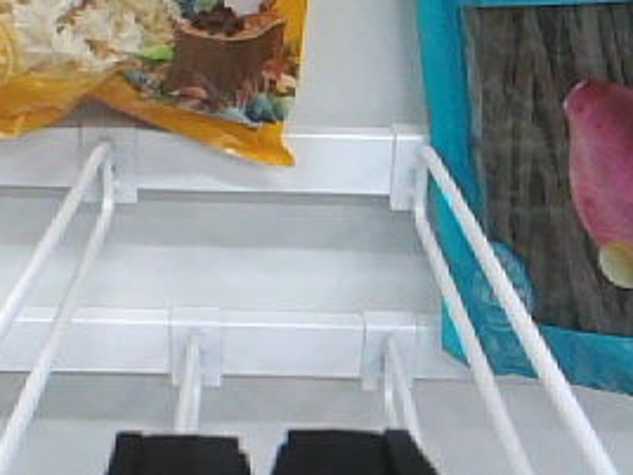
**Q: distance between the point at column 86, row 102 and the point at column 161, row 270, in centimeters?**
10

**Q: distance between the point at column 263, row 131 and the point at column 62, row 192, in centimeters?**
11

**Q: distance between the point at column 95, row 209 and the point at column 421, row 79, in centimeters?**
17

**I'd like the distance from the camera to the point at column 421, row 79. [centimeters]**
54

